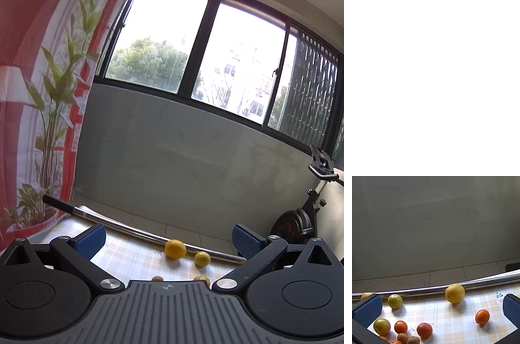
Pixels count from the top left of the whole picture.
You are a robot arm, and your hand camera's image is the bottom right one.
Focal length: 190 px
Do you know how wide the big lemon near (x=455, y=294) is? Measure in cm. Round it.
5 centimeters.
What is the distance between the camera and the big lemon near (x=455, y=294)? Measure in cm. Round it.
52 centimeters.
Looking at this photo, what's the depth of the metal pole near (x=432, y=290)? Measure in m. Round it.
0.59 meters.
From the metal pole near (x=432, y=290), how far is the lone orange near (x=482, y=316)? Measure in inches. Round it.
8 inches.
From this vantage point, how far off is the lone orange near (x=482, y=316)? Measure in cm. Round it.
44 centimeters.
